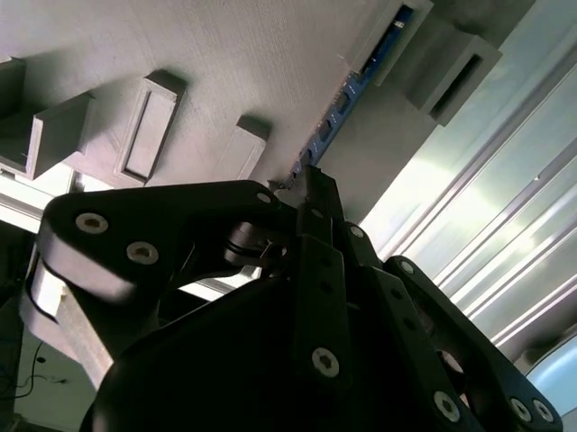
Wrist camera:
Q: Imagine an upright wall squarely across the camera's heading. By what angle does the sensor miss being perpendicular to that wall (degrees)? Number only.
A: 34
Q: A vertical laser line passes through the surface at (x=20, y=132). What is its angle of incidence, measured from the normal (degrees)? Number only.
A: 83
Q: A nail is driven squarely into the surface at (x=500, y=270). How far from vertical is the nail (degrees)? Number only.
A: 1
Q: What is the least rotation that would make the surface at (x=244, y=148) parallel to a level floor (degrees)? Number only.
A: 9
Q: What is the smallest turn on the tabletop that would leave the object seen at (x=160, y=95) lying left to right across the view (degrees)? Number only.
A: 61
